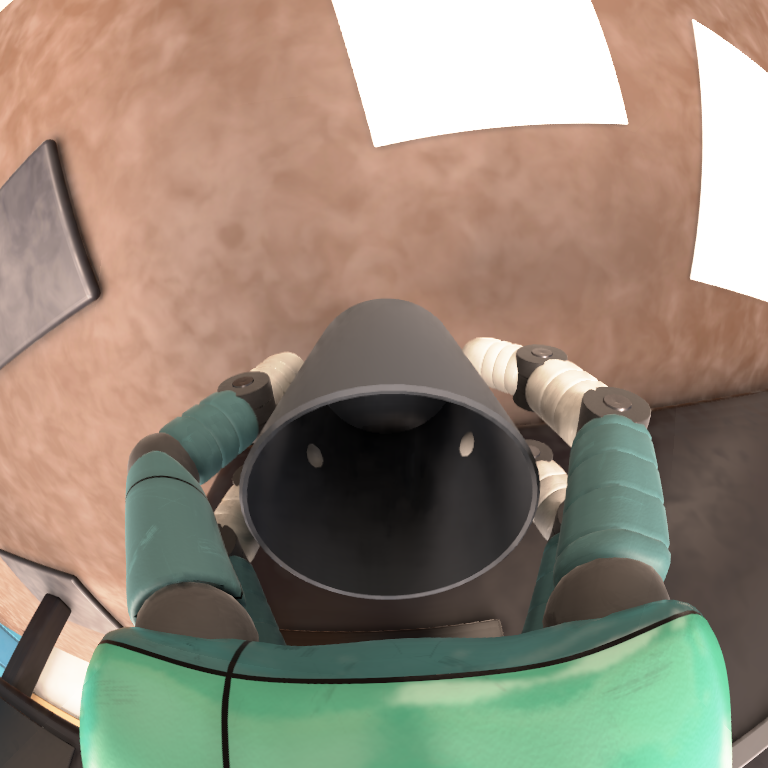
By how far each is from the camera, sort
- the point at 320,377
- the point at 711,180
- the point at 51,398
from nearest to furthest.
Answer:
the point at 320,377 → the point at 711,180 → the point at 51,398

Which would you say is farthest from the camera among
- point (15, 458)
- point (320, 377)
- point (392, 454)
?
point (15, 458)

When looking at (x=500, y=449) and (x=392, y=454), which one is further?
(x=392, y=454)

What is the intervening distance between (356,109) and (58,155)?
0.273 meters

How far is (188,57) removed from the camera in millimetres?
179

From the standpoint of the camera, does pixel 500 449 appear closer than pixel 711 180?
Yes

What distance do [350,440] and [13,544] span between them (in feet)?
2.997

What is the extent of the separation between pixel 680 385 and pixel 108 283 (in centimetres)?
57.1

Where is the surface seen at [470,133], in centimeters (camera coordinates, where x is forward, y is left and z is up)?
(21.8, -6.2, 17.8)

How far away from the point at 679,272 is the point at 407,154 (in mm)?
266

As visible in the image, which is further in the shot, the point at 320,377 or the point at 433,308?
the point at 433,308

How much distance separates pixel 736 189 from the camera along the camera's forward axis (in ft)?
0.695

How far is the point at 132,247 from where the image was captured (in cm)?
24.7

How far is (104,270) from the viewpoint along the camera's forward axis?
9.95 inches

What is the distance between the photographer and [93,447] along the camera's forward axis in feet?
1.106

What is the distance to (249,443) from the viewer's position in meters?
0.098

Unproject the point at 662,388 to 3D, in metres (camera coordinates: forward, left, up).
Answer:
(0.311, -0.289, -0.005)

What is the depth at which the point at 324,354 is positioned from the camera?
0.102 meters

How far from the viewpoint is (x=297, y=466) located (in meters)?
0.126

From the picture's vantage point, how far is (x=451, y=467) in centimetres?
14.1

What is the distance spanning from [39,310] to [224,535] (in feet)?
1.128

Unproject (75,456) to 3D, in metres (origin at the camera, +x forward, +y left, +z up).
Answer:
(0.344, 0.383, -0.090)

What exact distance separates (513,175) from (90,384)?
43.2cm
